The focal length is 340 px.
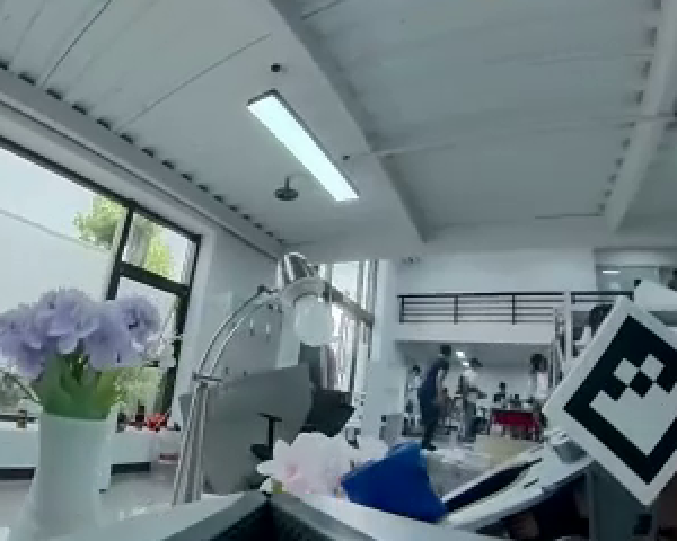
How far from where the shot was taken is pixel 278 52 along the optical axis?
190.8cm

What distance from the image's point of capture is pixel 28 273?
6.655 feet

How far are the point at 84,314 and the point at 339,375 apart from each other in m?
5.117

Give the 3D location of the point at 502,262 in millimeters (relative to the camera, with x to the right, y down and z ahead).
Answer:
(2671, -172, 5554)

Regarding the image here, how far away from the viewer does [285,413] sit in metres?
3.094

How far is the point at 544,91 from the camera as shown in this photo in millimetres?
2006

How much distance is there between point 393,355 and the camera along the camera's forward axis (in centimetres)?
526.2

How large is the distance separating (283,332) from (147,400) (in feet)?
5.785

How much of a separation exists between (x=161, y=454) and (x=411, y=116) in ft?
11.214

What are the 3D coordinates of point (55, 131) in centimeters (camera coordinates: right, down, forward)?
(-214.0, -120.2, 206.4)

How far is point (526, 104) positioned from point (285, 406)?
3180 millimetres

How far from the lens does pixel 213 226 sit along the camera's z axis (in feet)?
11.838

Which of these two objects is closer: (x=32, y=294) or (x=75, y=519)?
(x=75, y=519)

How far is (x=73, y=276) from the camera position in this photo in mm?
2392

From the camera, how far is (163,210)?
10.434ft

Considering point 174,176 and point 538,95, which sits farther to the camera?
point 174,176

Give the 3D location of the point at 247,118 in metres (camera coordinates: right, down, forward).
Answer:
(-0.646, -1.167, 2.449)

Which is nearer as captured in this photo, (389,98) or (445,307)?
(389,98)

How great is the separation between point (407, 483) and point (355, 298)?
5.111m

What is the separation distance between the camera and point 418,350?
5.417 m

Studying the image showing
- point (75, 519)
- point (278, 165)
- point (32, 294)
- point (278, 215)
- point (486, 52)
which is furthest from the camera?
point (278, 215)

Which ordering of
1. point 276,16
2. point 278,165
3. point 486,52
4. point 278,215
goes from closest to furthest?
point 276,16
point 486,52
point 278,165
point 278,215

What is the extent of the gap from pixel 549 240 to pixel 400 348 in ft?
9.117
